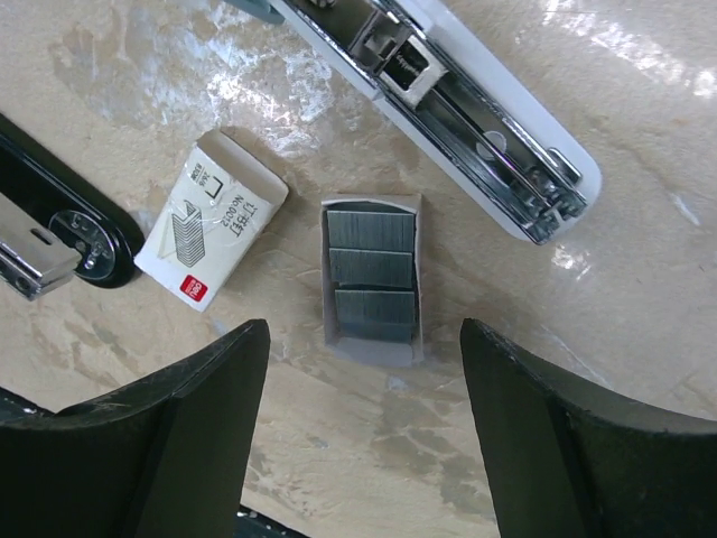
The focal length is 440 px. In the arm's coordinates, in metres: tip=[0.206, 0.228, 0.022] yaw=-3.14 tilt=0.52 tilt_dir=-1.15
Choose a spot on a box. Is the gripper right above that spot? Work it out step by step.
Box: pixel (225, 196)
Spot straight below the gripper: (365, 325)
Gap right in the image ≈ -0.042 m
Gap up in the image ≈ 0.044 m
Image right, in the arm's axes = (cos(yaw), sin(yaw)) = (cos(-3.14), sin(-3.14)) = (-1.000, -0.002)
Image up, in the arm's axes = (-sin(yaw), cos(yaw)) = (0.002, -1.000)
Move = gap right · image right + gap up · image up = -0.042 · (-1.000, -0.002) + 0.044 · (0.002, -1.000) = (0.042, -0.044) m
Target = tip + move = (0.206, 0.228) + (0.042, -0.044) = (0.248, 0.184) m
Distance to move = √(0.042² + (-0.044)²) = 0.061 m
Lined up (within 0.02 m)? 0.061 ≥ 0.02, so no
